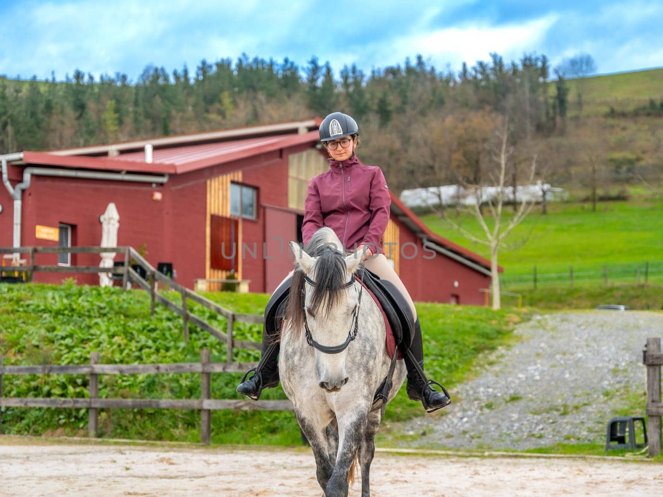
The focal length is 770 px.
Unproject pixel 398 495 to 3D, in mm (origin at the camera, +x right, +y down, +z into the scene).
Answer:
(648, 2408, 7449)

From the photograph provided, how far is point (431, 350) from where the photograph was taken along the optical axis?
18686mm

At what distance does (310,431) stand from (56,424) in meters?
9.84

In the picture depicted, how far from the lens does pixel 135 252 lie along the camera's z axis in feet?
62.9

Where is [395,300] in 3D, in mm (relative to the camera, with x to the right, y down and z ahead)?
(518, 420, 6214)

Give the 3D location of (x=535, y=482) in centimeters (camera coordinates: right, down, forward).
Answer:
(224, 257, 840)

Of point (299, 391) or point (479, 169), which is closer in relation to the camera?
point (299, 391)

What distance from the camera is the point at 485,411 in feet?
51.1

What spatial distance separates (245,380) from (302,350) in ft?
4.88

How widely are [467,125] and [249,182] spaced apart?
158 ft

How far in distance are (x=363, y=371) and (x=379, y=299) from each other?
822 millimetres

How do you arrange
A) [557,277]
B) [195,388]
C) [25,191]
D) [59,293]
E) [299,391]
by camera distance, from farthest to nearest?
[557,277] > [25,191] > [59,293] > [195,388] > [299,391]

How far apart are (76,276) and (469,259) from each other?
69.9 ft

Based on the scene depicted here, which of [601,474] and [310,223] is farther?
[601,474]

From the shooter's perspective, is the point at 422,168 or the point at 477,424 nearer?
the point at 477,424

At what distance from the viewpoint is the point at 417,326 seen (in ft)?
21.8

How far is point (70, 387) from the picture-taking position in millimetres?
13941

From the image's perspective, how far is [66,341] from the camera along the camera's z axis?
50.6ft

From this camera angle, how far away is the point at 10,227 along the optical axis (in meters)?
22.5

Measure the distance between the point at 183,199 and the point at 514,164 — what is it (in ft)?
138

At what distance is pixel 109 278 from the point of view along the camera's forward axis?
70.5 ft

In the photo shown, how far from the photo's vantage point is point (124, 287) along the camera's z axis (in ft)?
62.8

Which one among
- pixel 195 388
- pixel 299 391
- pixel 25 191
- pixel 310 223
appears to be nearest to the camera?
pixel 299 391
